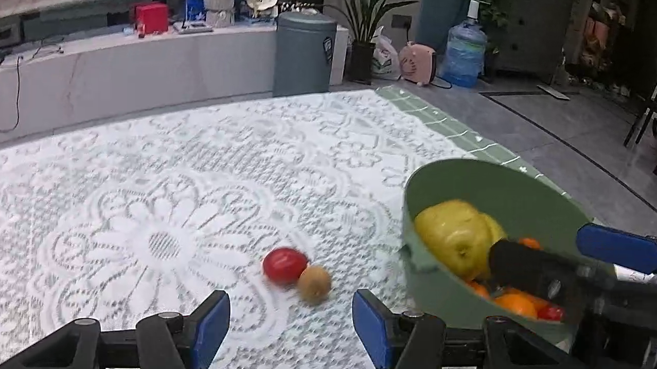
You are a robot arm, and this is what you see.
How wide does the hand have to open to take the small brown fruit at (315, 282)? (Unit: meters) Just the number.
0.025
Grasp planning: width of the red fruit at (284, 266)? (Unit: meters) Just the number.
0.030
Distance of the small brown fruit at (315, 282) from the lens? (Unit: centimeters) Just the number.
28.5
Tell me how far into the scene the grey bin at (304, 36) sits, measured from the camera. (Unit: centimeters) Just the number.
143.2
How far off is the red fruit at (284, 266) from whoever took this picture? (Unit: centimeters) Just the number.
29.3
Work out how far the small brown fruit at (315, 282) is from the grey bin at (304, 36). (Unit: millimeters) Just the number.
1365
